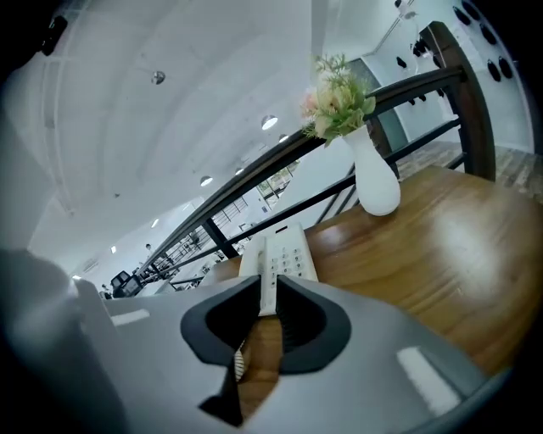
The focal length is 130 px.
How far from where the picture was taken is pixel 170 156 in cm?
339.0

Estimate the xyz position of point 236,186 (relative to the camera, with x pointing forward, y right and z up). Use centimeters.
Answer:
(54.4, -14.3, 12.7)

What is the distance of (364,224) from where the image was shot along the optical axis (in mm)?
302

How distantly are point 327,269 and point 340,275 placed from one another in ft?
0.132

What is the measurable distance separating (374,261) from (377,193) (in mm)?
164

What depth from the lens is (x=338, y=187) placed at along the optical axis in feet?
1.522

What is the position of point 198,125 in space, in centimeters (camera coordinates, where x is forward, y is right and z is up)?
(318.9, -218.3, 275.2)

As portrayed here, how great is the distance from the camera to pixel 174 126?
2684mm

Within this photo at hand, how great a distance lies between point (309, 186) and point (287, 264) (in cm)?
180.3

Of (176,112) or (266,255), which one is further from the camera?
(176,112)

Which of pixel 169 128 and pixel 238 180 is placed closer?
pixel 238 180

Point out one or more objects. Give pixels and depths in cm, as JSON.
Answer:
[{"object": "telephone", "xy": [277, 254], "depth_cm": 31.5}]

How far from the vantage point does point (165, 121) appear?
235.8 cm

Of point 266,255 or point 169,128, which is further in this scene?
point 169,128

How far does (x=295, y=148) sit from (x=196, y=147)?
4.829 m

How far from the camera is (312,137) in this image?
1.318 feet

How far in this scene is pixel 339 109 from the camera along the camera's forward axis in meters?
0.181

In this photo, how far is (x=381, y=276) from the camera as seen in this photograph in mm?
167
